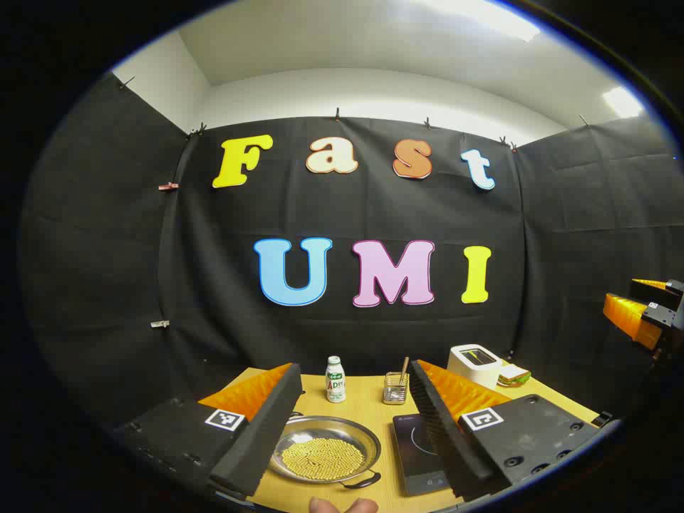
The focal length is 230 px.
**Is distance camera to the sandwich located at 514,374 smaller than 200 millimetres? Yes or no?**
No.

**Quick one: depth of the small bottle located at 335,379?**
About 631 millimetres.

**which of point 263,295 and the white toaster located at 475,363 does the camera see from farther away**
Point 263,295.

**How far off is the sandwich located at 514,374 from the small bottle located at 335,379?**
About 622 millimetres.

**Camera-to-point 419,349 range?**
About 910 millimetres.

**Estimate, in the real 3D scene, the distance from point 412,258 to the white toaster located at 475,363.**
About 554 millimetres.

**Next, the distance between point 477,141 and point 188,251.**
About 1725 millimetres.

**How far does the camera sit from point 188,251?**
About 946 millimetres.

